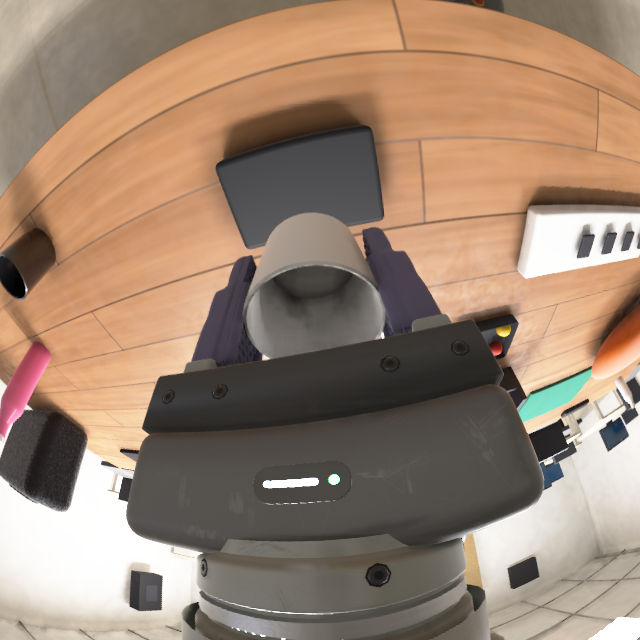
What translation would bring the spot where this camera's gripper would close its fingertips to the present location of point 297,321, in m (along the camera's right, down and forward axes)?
(-0.008, 0.033, 0.002)

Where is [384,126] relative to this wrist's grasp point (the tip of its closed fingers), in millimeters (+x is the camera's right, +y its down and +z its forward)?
(82, -200, 117)

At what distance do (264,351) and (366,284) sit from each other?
0.059m

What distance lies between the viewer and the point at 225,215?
1.104 feet

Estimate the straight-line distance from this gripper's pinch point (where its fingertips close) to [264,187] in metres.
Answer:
0.183

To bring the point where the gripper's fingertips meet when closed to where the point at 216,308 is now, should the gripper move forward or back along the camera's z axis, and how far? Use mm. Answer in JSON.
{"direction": "back", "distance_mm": 38}

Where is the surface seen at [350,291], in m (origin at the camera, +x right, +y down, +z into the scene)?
(0.017, -0.016, 0.155)

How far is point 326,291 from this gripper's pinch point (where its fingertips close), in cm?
2.2

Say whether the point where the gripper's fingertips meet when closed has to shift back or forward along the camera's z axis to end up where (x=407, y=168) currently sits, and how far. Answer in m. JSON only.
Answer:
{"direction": "forward", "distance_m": 0.154}

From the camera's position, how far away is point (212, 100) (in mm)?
231

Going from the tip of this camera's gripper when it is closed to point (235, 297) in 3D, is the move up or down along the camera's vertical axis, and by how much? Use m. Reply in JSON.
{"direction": "down", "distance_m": 0.022}

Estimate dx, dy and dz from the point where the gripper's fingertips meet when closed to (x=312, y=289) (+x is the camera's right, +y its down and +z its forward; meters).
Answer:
(0.000, 0.014, 0.013)

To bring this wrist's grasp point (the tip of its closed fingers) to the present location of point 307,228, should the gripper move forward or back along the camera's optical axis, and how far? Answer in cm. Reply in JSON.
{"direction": "back", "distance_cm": 3.1}

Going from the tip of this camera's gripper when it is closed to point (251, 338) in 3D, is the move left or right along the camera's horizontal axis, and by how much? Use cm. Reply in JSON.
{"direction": "left", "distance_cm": 2.5}

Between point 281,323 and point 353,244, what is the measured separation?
5.6 centimetres

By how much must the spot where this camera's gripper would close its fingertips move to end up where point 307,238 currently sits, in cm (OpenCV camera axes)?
(0.0, -0.2, -4.1)

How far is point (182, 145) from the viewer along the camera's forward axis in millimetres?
264

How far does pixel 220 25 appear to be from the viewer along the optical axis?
51.8cm

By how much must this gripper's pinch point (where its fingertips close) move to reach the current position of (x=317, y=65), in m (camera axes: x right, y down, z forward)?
(0.002, -0.252, 0.064)

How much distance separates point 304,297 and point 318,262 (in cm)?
7.5
